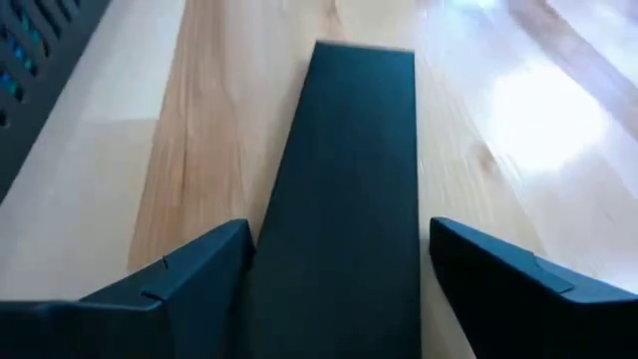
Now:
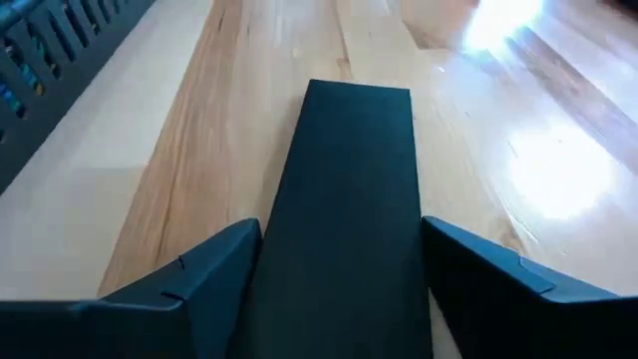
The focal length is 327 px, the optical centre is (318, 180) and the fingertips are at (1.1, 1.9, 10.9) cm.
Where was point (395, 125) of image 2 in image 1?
[398, 94]
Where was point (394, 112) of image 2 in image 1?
[398, 78]
